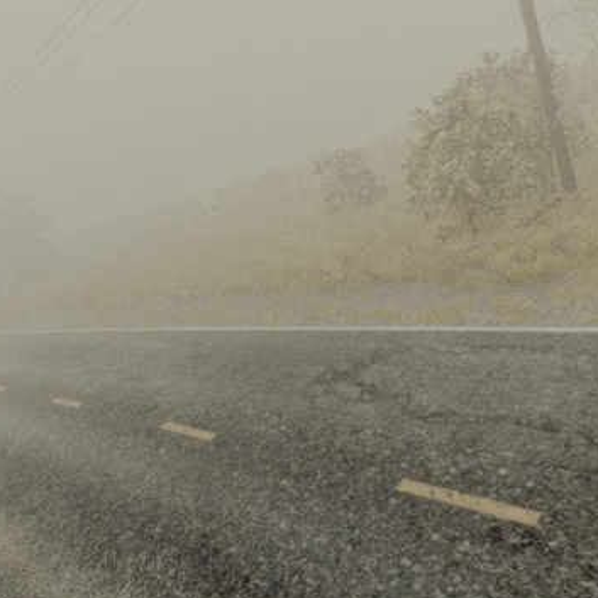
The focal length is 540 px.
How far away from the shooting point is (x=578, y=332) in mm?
8097

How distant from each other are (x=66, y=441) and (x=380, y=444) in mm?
6825

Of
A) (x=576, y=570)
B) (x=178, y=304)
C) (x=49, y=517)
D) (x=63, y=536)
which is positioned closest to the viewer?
(x=576, y=570)

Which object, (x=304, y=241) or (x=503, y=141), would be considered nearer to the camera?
(x=503, y=141)

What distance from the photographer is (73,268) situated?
113ft

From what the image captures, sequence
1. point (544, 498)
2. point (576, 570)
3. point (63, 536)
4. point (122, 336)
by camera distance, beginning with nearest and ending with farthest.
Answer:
point (576, 570), point (544, 498), point (63, 536), point (122, 336)

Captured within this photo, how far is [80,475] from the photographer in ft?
30.6

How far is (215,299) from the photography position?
643 inches

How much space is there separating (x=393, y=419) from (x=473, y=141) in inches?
309

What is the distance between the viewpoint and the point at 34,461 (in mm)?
10487

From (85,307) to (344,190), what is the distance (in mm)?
12306

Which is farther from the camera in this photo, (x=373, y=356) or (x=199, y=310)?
(x=199, y=310)

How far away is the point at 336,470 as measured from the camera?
277 inches

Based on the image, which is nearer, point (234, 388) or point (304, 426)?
point (304, 426)

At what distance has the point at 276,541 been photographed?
20.7ft

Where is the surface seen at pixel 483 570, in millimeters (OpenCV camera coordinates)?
(1609, 2392, 5129)

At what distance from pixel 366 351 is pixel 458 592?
197 inches

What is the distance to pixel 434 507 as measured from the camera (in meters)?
5.96

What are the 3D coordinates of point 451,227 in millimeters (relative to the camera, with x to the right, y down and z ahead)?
(3565, -1728, 13203)

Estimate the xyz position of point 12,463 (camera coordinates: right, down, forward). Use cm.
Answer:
(-589, 335, 1081)

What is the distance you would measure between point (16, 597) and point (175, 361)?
6082 mm

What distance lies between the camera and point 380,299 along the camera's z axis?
1222 centimetres
